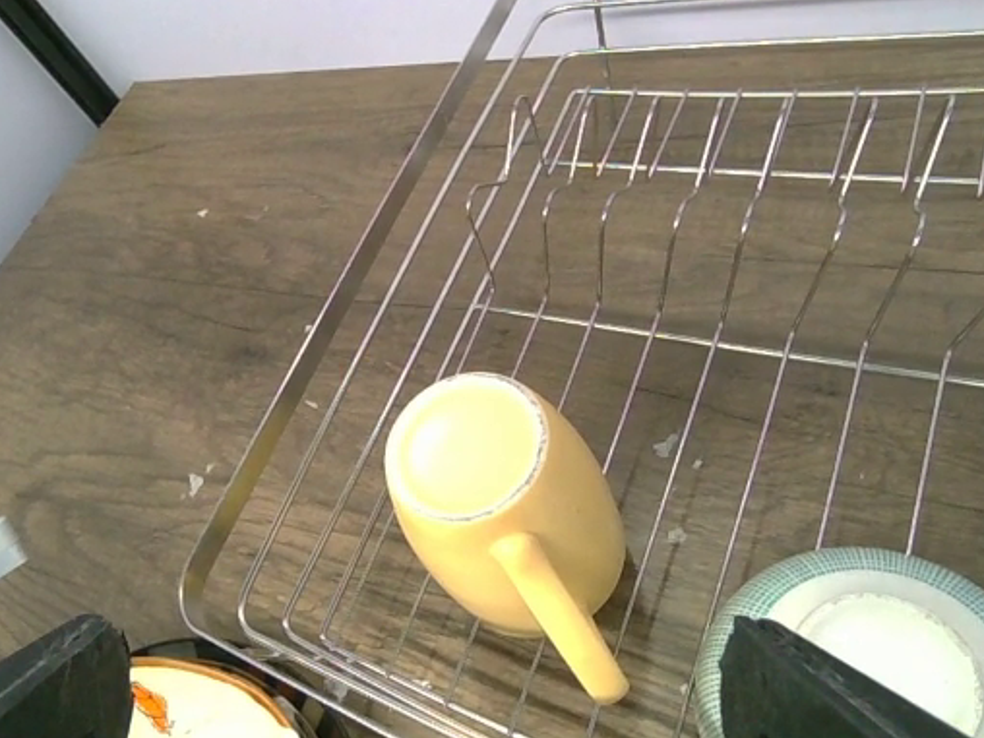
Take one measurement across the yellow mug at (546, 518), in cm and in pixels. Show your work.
Physical size: about 7.1 cm
Edges: (461, 604), (598, 467)
Apparent size = sqrt((598 - 461)^2 + (604 - 467)^2) = 194 px
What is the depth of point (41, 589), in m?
0.467
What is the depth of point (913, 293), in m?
0.355
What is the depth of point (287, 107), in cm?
63.9
